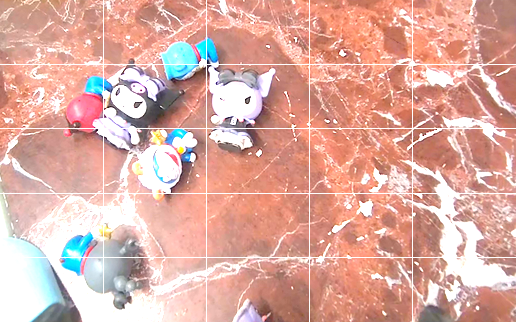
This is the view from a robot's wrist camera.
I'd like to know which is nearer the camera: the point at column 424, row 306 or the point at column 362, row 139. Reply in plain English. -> The point at column 424, row 306 is nearer.
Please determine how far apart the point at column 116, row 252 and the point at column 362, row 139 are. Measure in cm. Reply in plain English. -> Approximately 18.8 cm.
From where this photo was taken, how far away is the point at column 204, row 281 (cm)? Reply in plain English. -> About 23.5 cm.
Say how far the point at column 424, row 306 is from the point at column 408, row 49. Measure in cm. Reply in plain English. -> Roughly 19.0 cm.
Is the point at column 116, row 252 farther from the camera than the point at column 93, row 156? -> no
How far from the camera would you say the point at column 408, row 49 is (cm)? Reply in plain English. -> Maybe 30.0 cm.
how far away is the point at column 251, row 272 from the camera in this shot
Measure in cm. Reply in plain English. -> The point at column 251, row 272 sits about 23.6 cm away.
